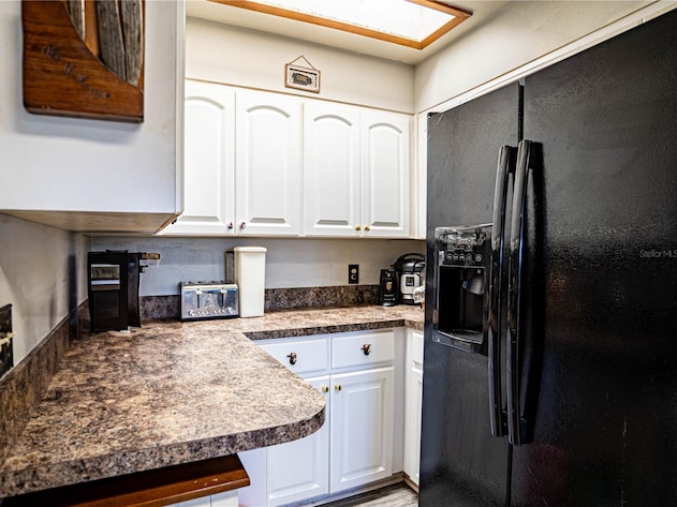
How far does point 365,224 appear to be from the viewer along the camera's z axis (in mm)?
2551

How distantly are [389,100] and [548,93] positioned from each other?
1603 millimetres

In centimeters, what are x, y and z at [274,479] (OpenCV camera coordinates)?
(-29, 102, 196)

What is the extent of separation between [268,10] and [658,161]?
6.01 ft

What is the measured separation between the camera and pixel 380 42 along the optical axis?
96.2 inches

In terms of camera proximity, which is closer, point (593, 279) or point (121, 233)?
point (593, 279)

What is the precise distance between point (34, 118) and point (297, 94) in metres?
1.87

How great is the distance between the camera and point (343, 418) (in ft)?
6.97

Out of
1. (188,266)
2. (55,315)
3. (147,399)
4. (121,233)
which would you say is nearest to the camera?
(147,399)

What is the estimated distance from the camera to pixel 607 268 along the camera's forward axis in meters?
1.02

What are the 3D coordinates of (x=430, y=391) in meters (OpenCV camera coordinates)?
(0.35, 0.53, 1.66)

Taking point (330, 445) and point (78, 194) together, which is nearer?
point (78, 194)

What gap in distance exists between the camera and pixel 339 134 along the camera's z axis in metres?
2.46

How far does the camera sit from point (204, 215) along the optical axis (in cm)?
215

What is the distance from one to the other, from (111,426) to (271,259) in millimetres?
1790

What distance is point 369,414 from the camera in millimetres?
2180

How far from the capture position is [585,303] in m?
1.06

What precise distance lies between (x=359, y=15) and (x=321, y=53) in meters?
0.37

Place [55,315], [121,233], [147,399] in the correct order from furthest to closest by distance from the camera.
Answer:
[121,233] → [55,315] → [147,399]

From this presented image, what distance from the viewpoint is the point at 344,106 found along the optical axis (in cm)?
248

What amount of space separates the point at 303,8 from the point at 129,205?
5.78 feet

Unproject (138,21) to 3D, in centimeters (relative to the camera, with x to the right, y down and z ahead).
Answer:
(-33, -38, 72)

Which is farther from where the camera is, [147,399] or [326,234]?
[326,234]
